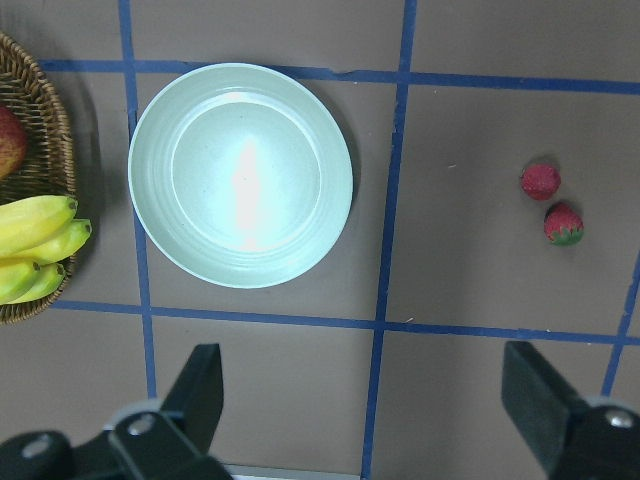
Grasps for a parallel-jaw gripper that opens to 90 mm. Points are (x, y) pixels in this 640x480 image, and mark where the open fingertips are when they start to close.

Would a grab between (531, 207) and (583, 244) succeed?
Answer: Yes

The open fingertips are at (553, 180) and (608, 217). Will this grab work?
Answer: No

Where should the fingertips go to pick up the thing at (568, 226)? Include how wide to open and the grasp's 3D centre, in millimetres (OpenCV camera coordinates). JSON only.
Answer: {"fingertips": [[537, 248], [577, 199]], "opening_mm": 56, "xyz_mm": [209, -13, 426]}

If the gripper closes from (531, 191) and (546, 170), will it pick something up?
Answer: No

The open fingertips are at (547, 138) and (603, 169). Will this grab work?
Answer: No

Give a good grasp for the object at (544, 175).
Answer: [[520, 205], [552, 152]]

